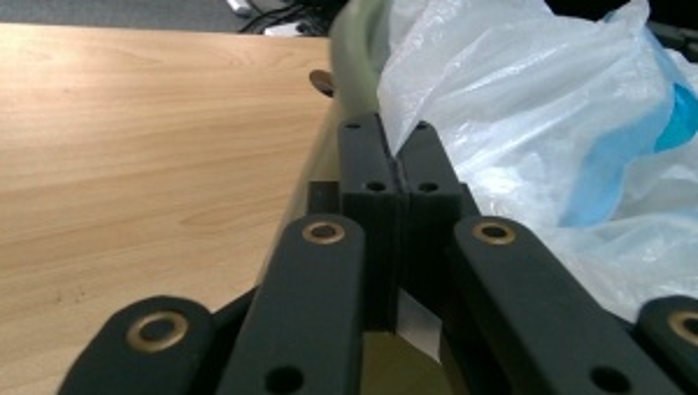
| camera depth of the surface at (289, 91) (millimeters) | 485 |
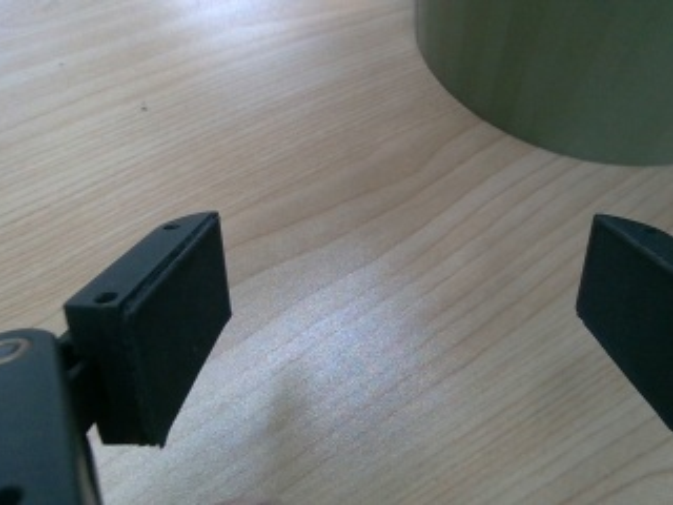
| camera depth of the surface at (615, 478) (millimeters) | 117 |
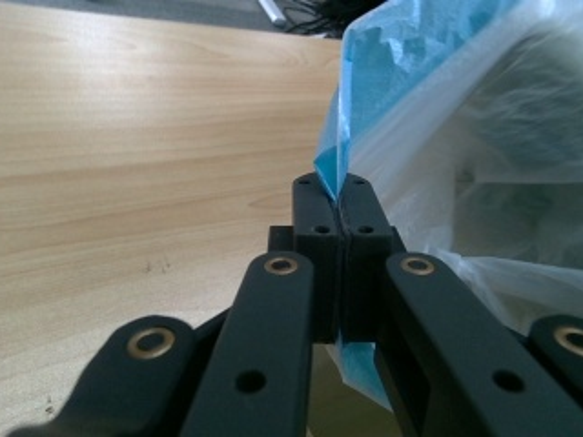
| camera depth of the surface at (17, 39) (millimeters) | 283 |
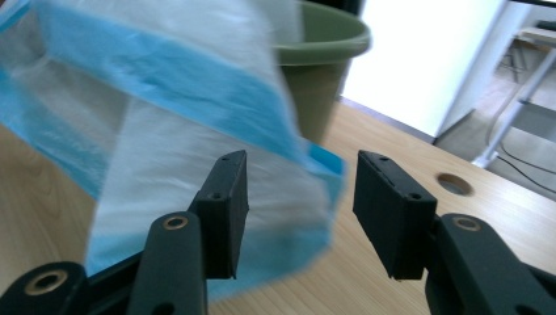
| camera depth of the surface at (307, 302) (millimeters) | 239 |
